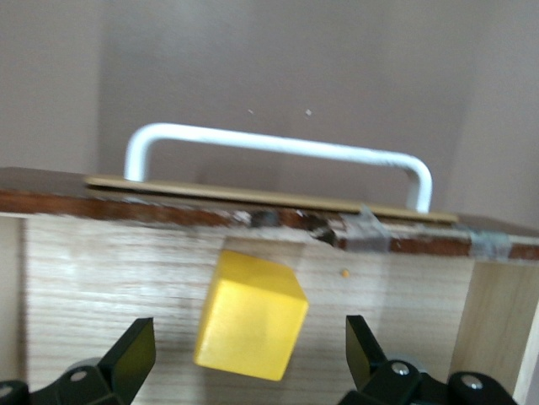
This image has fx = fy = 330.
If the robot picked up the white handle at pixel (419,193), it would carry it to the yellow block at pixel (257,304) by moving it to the left in the frame.
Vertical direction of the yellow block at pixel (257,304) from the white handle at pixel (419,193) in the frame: down
